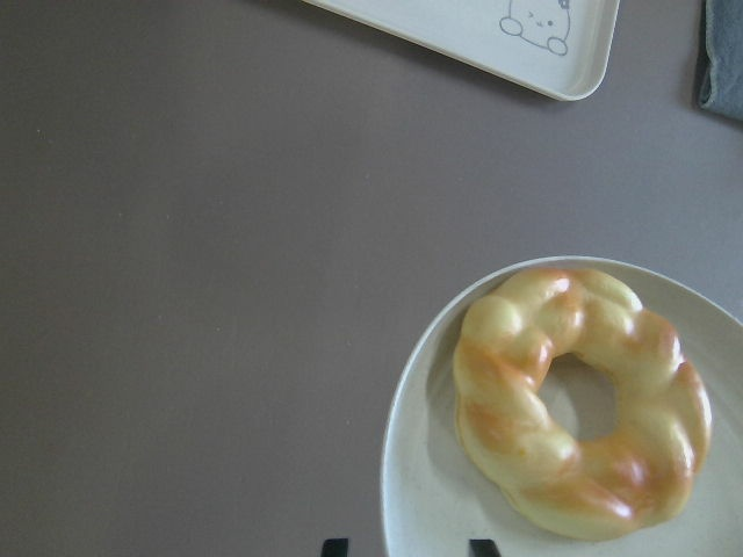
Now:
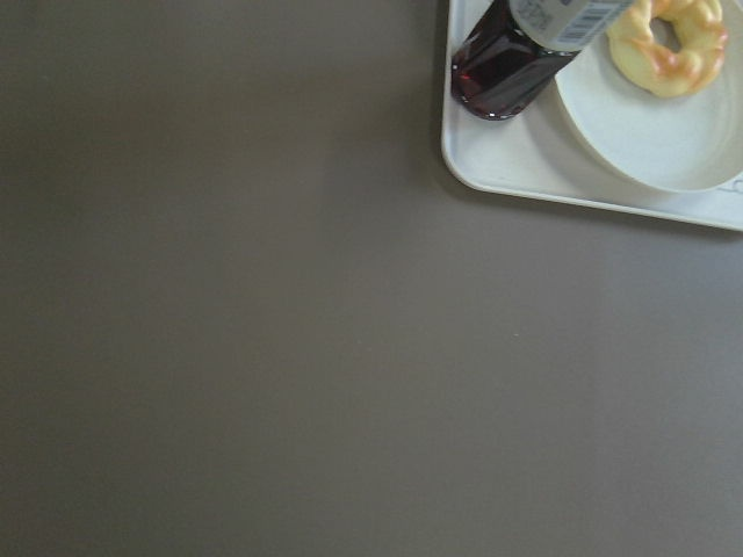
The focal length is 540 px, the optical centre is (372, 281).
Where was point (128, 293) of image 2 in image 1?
out of view
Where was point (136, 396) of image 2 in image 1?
out of view
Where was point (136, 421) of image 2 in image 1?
out of view
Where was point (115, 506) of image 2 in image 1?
out of view
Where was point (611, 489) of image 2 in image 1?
hidden
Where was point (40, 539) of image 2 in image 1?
out of view
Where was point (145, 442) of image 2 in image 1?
out of view
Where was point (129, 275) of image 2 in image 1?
out of view
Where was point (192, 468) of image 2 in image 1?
out of view
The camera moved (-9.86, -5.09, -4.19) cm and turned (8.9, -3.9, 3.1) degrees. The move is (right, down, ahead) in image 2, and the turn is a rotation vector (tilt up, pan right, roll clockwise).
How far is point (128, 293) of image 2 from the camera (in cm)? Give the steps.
Match in image 1: out of view, so can't triangulate
Estimated depth ≈ 34.1 cm
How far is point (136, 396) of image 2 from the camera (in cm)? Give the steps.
Match in image 1: out of view, so can't triangulate
Estimated depth ≈ 33.6 cm
